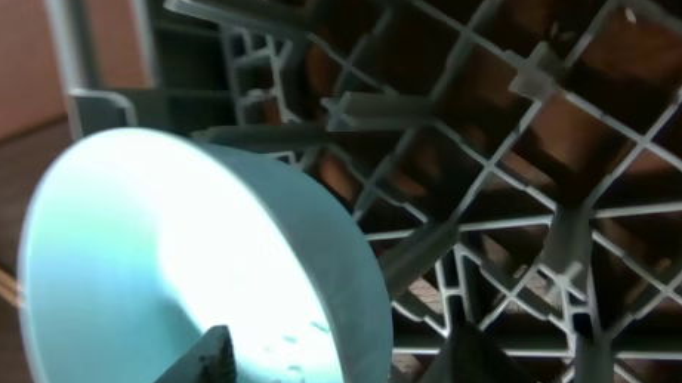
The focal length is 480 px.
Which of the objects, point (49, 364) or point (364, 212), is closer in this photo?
point (49, 364)

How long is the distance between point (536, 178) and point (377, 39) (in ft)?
0.296

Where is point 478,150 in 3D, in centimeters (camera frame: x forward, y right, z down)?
(20.1, 5.8, -1.8)

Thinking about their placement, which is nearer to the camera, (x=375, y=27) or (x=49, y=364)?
(x=49, y=364)

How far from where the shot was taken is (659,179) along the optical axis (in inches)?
6.80

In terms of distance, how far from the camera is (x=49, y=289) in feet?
0.492

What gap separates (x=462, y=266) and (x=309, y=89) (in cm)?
11.4

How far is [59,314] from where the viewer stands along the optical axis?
15.2 cm

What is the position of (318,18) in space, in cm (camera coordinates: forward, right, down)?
(22.9, -1.0, -8.3)

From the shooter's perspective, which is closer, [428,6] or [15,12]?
[428,6]

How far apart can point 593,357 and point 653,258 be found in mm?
43

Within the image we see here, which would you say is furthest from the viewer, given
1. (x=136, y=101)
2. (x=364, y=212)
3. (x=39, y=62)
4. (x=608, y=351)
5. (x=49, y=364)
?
(x=39, y=62)

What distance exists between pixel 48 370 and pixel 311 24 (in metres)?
0.174

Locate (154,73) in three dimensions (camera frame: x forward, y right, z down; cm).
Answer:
(21.2, -8.2, -5.2)

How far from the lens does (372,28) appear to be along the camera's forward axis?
0.220m

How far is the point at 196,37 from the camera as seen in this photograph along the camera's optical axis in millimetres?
237

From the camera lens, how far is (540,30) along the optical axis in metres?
0.187

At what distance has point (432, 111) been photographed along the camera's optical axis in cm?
20.6

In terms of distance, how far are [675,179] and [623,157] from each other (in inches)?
0.73

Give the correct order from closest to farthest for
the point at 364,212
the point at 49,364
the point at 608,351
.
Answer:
the point at 49,364
the point at 608,351
the point at 364,212

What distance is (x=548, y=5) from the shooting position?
184 millimetres

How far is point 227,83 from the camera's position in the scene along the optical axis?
0.252m

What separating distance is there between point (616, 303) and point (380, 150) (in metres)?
0.116
